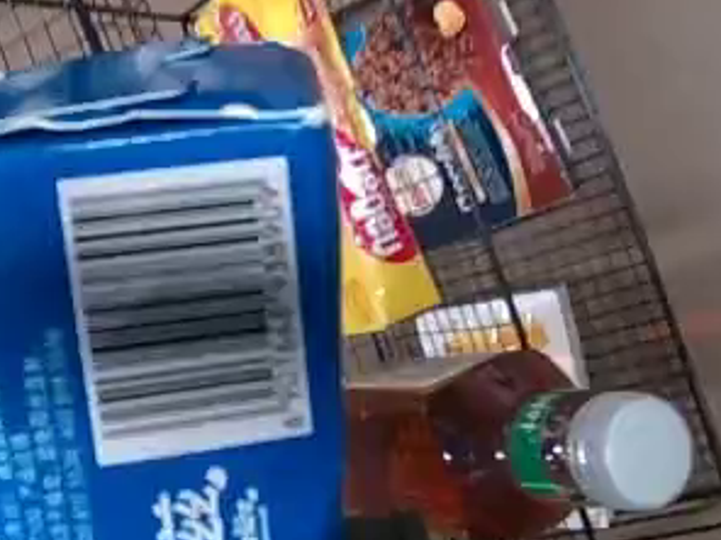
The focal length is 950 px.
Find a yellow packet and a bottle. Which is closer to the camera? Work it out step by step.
Yellow packet: pixel (266, 1), depth ≈ 46.4 cm
Bottle: pixel (488, 446), depth ≈ 36.8 cm
Depths: 36.8 < 46.4
Closer to the camera: bottle
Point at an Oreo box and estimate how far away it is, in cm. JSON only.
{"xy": [103, 232], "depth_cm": 9.1}
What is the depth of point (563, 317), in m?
0.600
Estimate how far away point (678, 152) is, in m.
0.594
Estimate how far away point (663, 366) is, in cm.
61.8
